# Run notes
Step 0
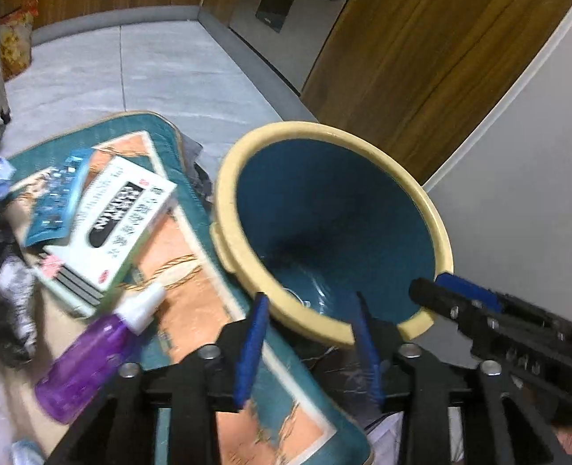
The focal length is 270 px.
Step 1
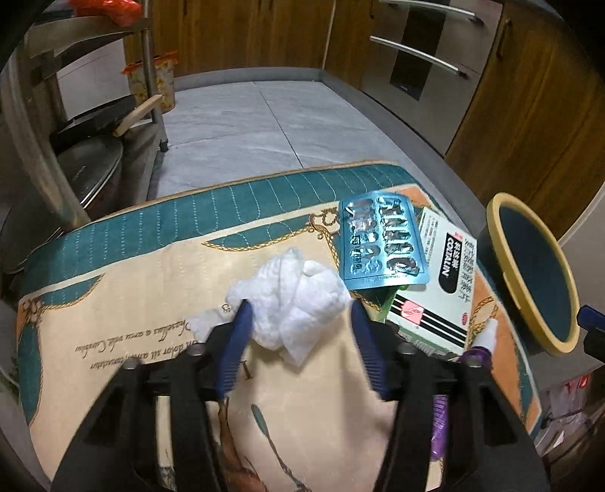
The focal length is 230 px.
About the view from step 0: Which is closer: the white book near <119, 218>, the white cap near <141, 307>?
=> The nearer one is the white cap.
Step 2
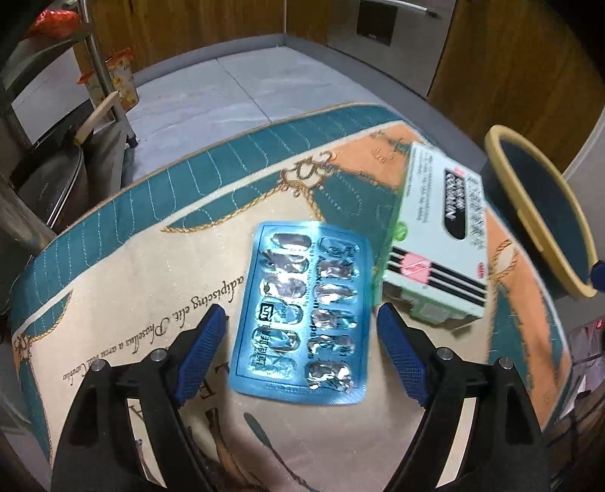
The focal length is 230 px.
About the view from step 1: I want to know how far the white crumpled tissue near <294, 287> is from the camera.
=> I'd say 120 mm.
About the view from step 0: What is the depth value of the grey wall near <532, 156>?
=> I'd say 204 mm.
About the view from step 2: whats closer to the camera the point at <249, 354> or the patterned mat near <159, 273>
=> The point at <249, 354>.
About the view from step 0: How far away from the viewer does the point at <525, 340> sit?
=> I'd estimate 78 mm.
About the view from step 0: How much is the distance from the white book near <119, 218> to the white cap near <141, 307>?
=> Approximately 73 mm.
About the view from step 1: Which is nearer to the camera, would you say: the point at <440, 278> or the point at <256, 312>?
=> Going with the point at <256, 312>.
